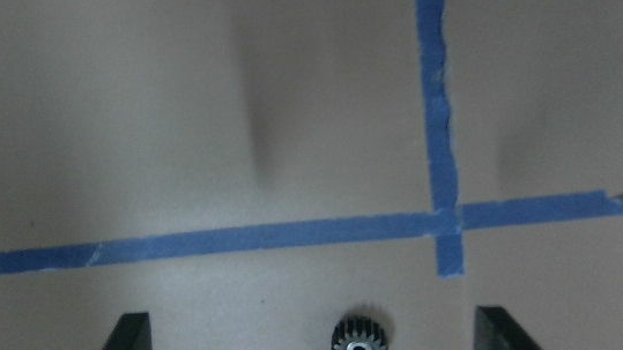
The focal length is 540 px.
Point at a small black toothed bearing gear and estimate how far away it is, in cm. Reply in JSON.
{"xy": [357, 341], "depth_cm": 20.7}
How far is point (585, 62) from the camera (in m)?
0.18
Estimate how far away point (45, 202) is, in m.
0.22
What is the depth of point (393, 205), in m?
0.20
